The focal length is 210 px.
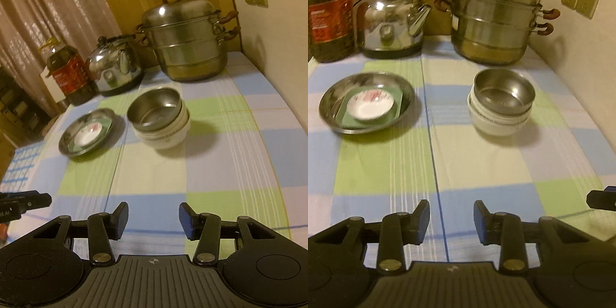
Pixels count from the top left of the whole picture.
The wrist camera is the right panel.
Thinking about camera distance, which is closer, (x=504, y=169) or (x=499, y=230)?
(x=499, y=230)

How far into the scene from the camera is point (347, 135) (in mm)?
375

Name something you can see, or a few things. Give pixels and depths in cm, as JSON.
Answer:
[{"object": "green square plate", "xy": [398, 101], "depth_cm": 45.0}, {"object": "steel bowl", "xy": [502, 93], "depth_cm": 41.0}, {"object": "tiered steel steamer pot", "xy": [495, 22], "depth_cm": 49.5}, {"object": "shiny kettle", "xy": [393, 28], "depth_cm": 51.2}, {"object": "shallow steel plate", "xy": [330, 107], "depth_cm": 38.8}, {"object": "large oil bottle", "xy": [329, 19], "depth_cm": 42.4}]

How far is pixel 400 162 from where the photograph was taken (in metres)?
0.36

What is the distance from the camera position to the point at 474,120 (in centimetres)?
38.7

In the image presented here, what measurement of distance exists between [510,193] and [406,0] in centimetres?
57.3

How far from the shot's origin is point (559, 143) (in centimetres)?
44.8

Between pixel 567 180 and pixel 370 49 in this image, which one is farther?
pixel 370 49

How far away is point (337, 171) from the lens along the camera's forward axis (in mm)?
324

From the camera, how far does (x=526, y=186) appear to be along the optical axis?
0.36 metres

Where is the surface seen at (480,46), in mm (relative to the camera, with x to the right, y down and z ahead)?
(57, -313, 559)

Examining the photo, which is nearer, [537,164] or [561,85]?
[537,164]

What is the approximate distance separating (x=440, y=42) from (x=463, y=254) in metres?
0.69

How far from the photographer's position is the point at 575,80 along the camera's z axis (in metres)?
0.59

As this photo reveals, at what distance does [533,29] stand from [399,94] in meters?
0.44

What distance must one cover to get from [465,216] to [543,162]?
0.20m

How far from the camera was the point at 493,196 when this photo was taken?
0.34 metres

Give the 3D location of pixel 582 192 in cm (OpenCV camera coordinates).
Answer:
(24.2, 7.8, 37.0)
